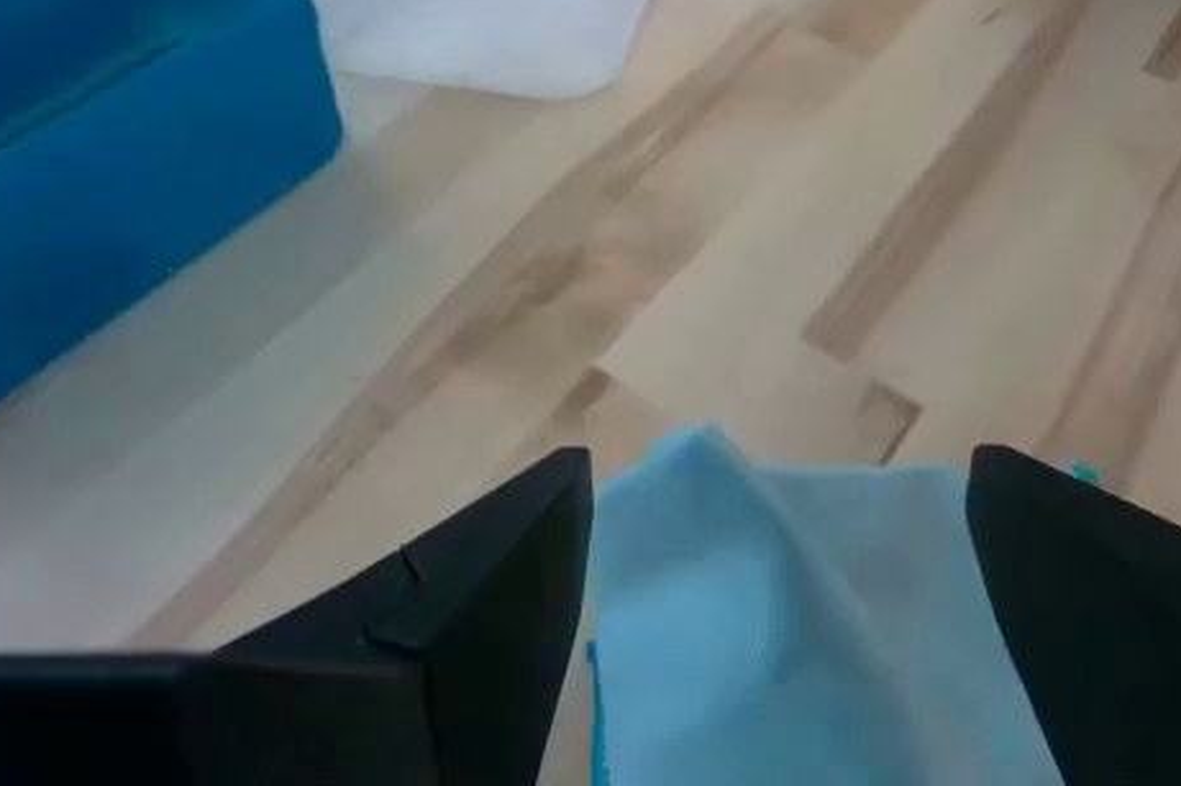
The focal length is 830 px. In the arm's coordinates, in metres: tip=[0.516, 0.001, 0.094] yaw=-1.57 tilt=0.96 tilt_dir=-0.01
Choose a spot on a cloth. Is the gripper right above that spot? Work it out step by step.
Cloth: pixel (803, 666)
Going straight down, the gripper lands at: (781, 516)
Error right in the image ≈ 0.003 m
Error up in the image ≈ -0.018 m
Image right, in the arm's axes = (cos(yaw), sin(yaw)) = (cos(-1.57), sin(-1.57)) = (0.001, -1.000)
Image up, in the arm's axes = (-sin(yaw), cos(yaw)) = (1.000, 0.001)
Move = error right × image right + error up × image up = 0.003 × (0.001, -1.000) + (-0.018) × (1.000, 0.001) = (-0.018, -0.003) m
Target = tip + move = (0.516, 0.001) + (-0.018, -0.003) = (0.498, -0.002) m
Distance to move = √((-0.018)² + (-0.003)²) = 0.018 m
Lined up (within 0.02 m)? 0.018 < 0.02, so yes
